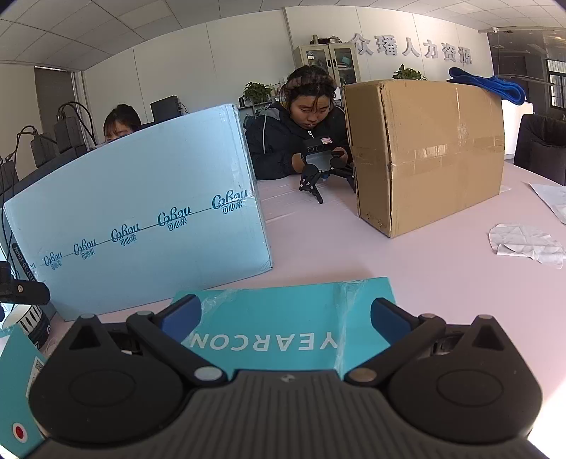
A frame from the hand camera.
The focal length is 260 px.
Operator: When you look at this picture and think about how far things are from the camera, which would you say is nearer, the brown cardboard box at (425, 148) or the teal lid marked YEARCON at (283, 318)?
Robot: the teal lid marked YEARCON
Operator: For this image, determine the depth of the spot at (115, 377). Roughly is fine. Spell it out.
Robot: five centimetres
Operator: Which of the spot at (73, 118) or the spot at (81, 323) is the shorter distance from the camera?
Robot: the spot at (81, 323)
